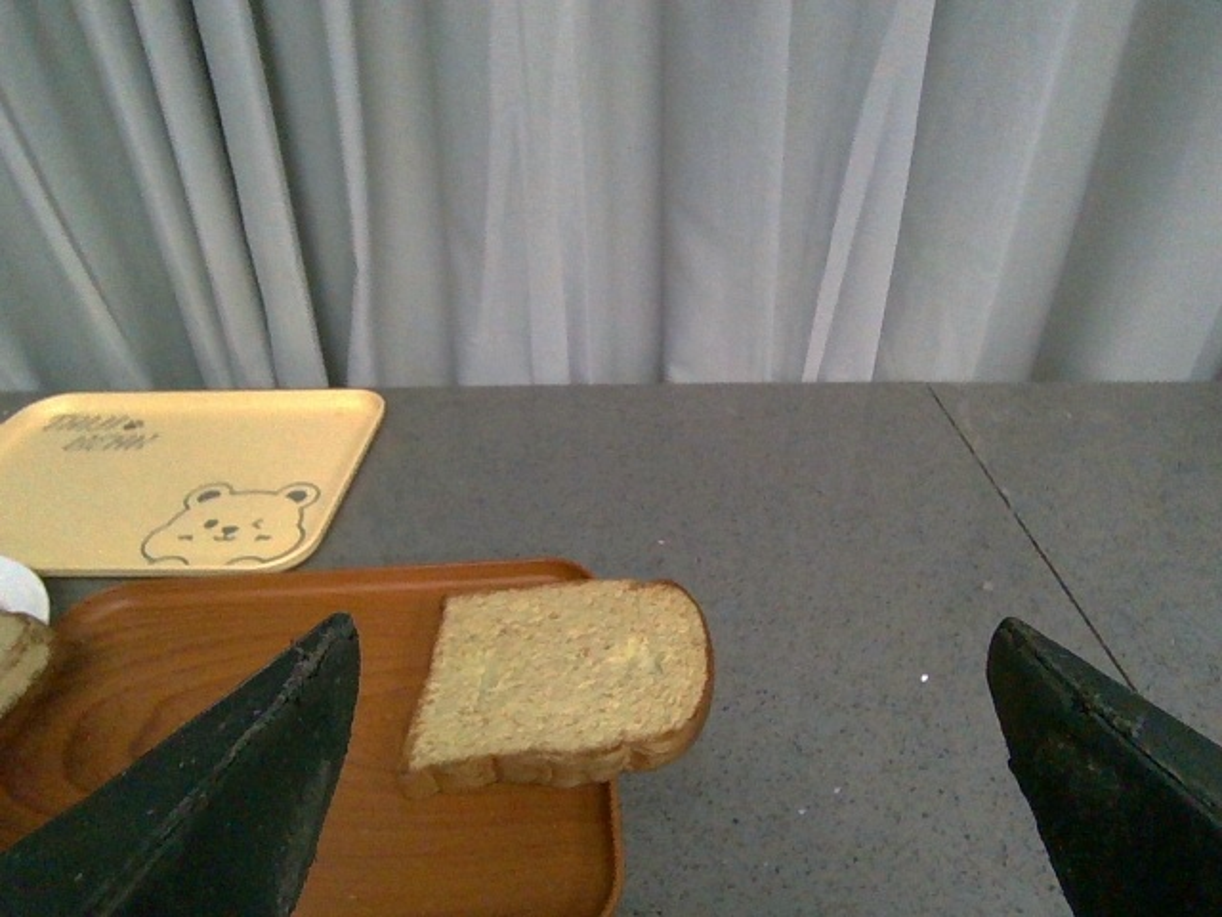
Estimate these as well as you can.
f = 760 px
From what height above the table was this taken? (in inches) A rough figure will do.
approx. 13 inches

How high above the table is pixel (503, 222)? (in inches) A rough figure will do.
approx. 6 inches

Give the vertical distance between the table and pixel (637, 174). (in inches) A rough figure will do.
approx. 7 inches

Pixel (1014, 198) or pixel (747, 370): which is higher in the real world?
pixel (1014, 198)

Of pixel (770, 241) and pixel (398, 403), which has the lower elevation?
pixel (398, 403)

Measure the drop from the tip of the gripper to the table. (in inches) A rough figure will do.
approx. 10 inches

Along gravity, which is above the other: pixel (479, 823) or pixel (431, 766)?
pixel (431, 766)

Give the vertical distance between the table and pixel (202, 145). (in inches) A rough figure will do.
approx. 8 inches

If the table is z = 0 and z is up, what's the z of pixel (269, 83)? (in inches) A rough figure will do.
approx. 10 inches

